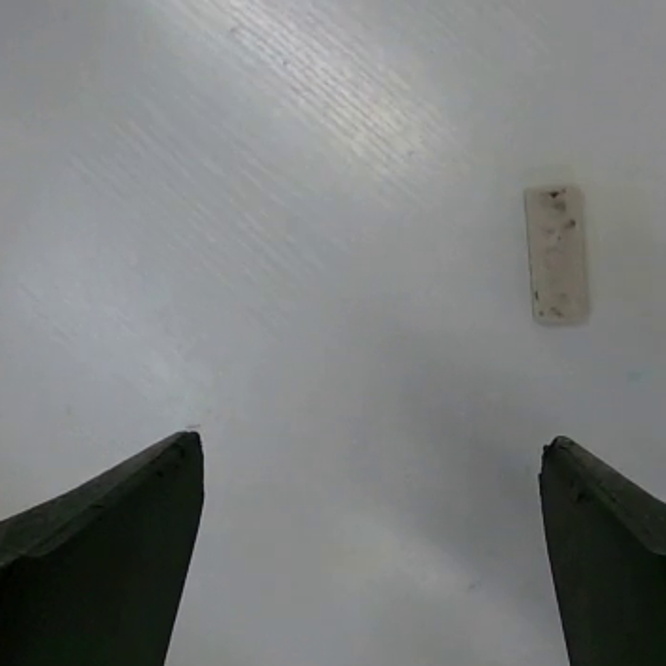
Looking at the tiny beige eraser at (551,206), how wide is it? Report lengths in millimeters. 21
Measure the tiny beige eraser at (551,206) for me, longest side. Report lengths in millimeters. 53
